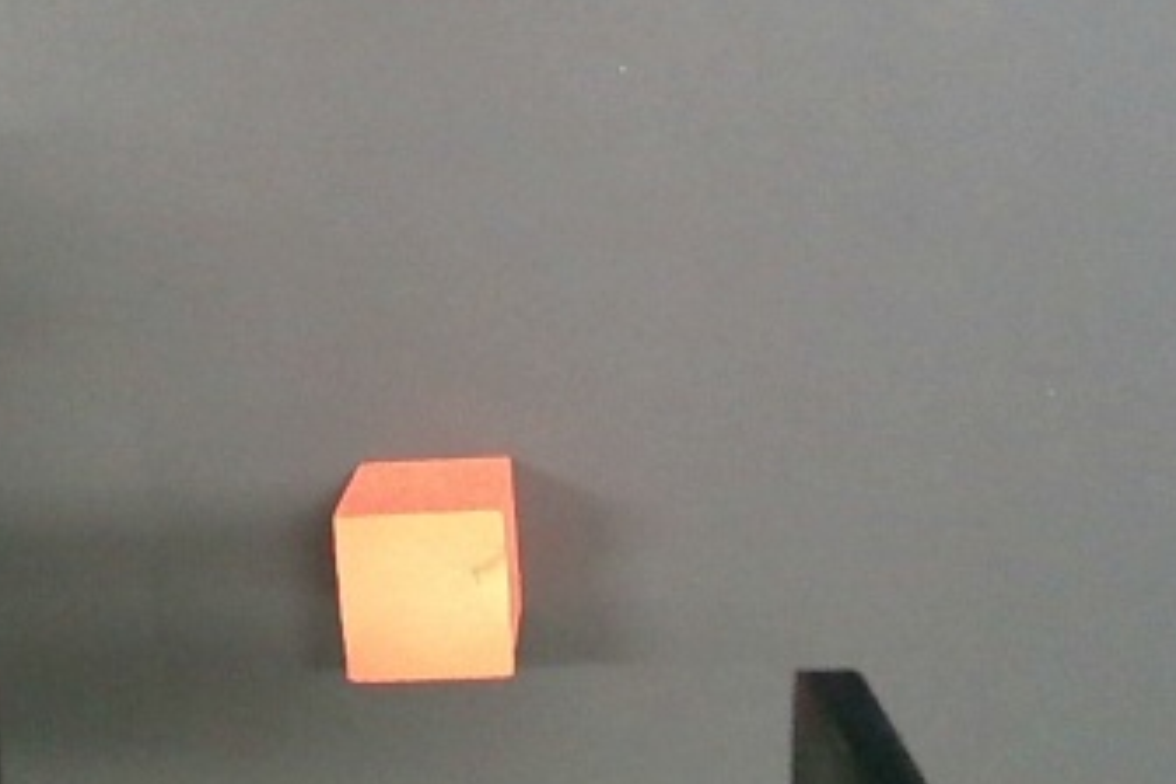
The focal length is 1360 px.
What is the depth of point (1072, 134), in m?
0.495
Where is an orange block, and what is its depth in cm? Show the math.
Position in the image: (421, 530)
Endpoints: (422, 464), (432, 681)
Size in pixels = √((432 − 422)² + (681 − 464)²) = 217 px
Physical size ≈ 7.9 cm
Depth = focal length × physical size / size in pixels = 1360 × 7.9 / 217 = 49.5 cm
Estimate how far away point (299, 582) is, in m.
0.546
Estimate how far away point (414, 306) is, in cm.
52.5
